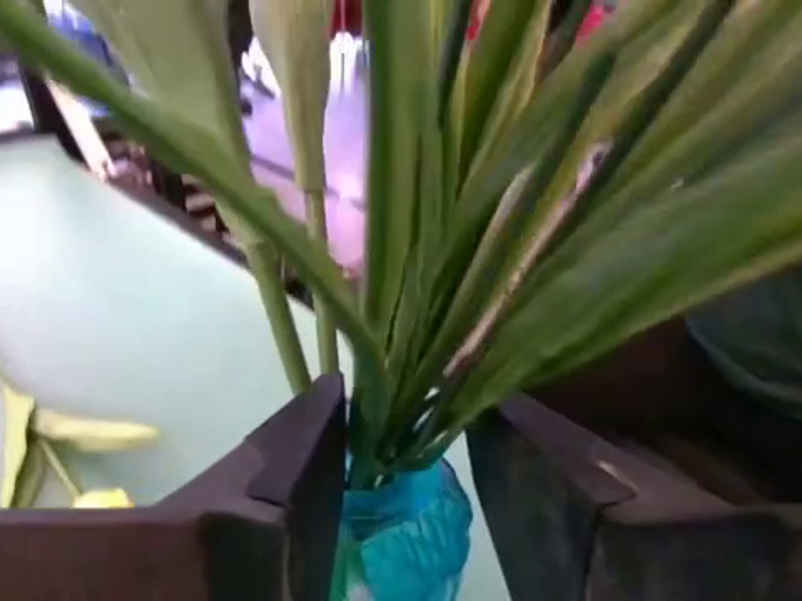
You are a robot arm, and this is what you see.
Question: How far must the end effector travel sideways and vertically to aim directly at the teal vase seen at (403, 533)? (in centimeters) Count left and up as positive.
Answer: 0.0, -2.3

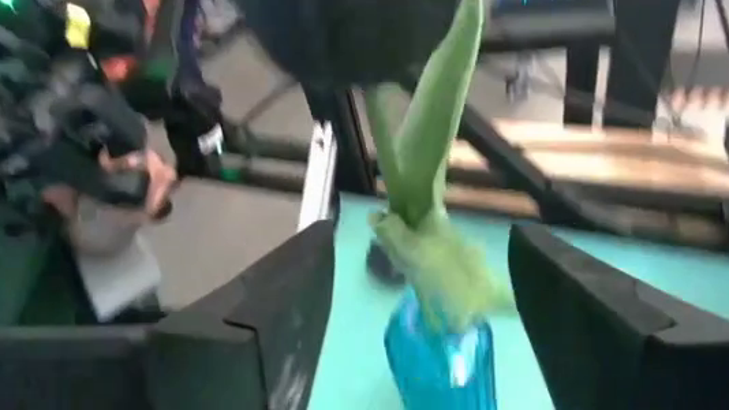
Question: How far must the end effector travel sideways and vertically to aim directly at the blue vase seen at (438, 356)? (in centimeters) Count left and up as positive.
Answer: -1.6, -11.0

